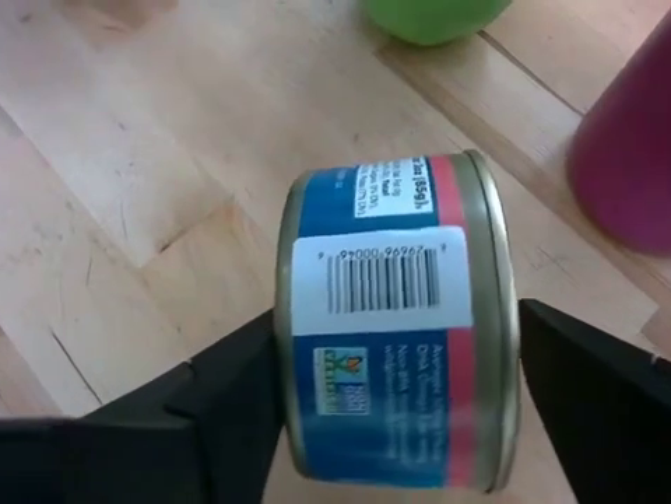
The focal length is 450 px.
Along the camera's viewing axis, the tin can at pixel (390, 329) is 8.1 cm out.
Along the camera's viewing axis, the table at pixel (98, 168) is 18.8 cm out.
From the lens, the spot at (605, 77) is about 19.0 cm away.
